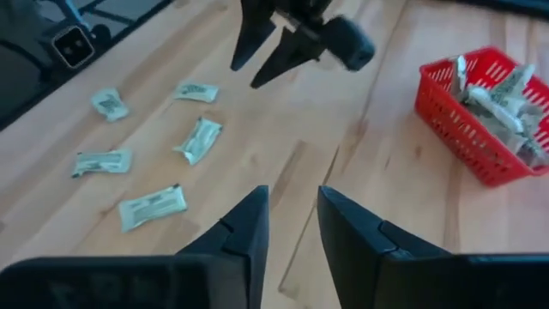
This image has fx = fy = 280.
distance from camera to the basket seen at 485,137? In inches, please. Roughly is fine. ~10 in
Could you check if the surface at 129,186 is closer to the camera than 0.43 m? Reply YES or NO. YES
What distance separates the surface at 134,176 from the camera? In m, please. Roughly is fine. ~0.29 m
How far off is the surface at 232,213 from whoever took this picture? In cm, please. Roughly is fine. ~8 cm
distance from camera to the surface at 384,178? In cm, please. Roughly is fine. ~29 cm
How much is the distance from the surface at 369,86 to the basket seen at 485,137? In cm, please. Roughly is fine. ~15 cm
